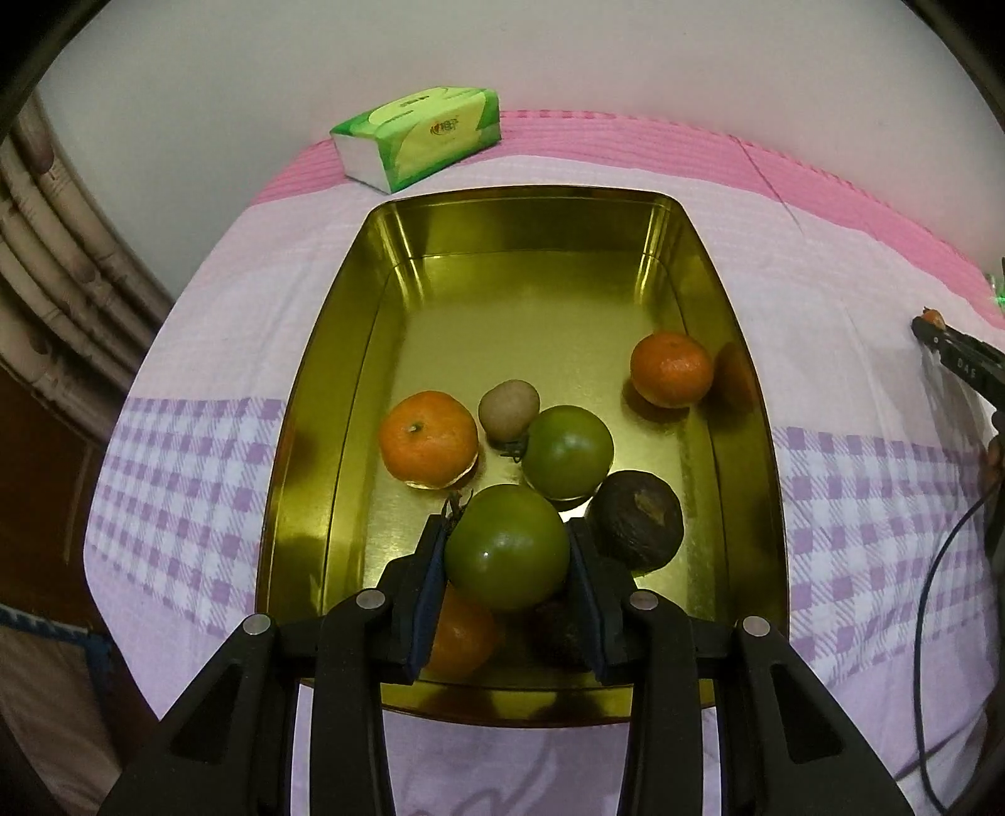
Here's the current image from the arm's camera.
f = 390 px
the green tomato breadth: 3.4 cm
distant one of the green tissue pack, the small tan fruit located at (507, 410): The green tissue pack
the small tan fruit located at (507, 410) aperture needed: 2.5 cm
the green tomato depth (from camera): 9.4 cm
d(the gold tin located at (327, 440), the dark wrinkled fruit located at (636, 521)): 12.8 cm
